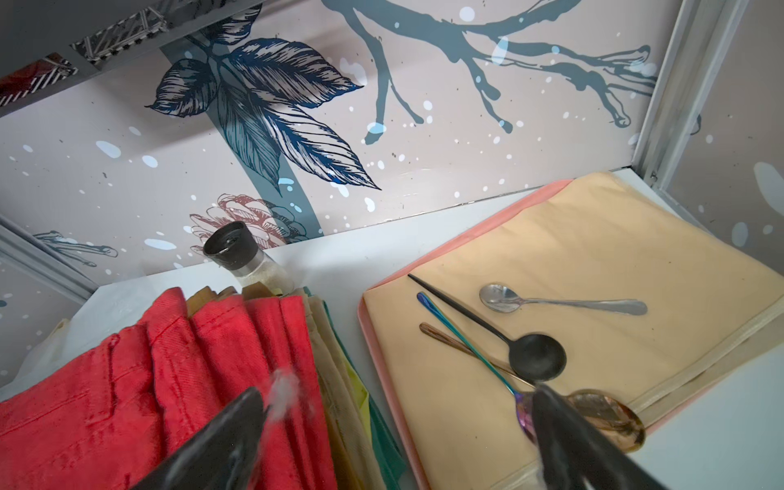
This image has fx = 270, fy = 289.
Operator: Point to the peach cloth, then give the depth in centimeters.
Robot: <594, 254>, 33.8 cm
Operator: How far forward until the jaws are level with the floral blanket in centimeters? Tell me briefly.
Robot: No floral blanket in view, so I can't say.
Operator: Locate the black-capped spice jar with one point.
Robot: <237, 254>
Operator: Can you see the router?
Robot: No.
